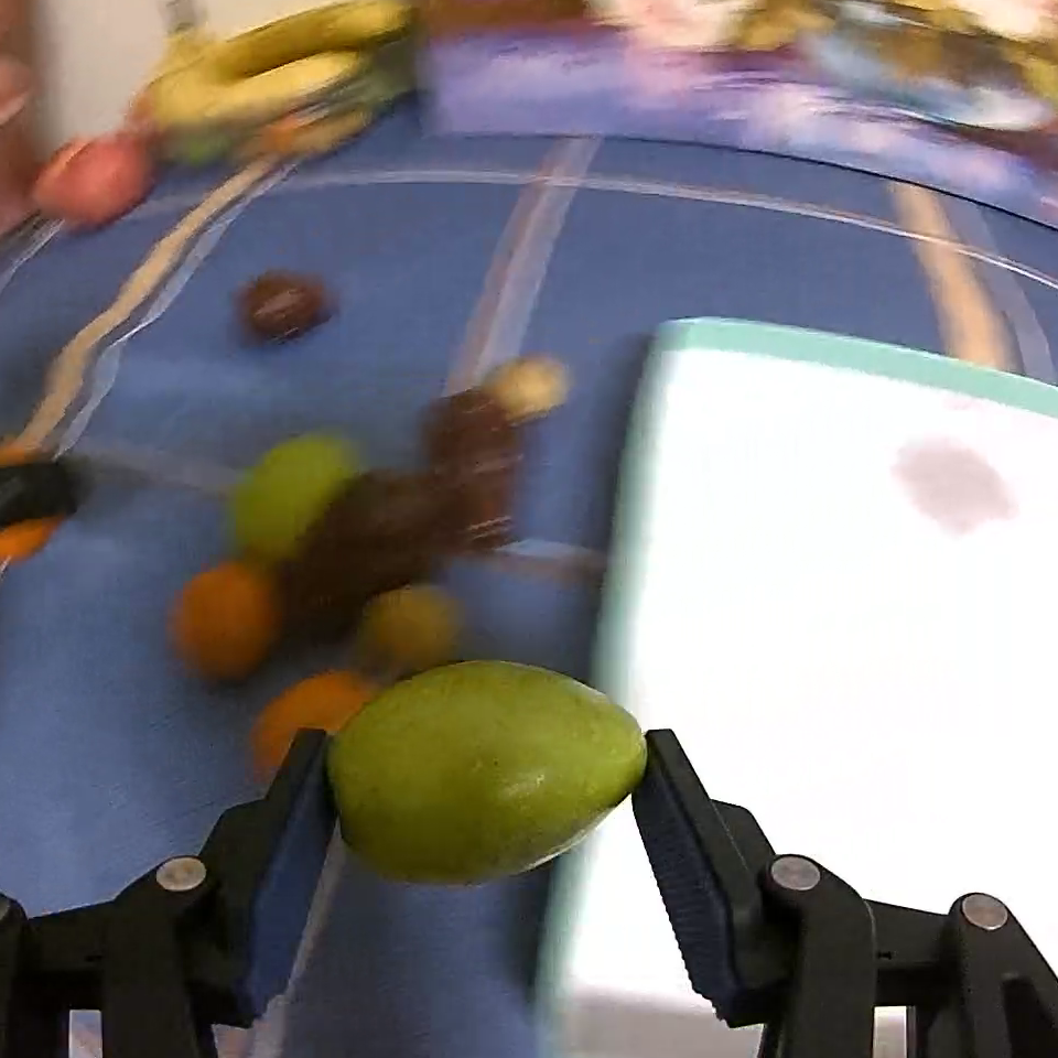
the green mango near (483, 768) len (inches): 2
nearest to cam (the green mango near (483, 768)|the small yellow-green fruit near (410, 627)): green mango
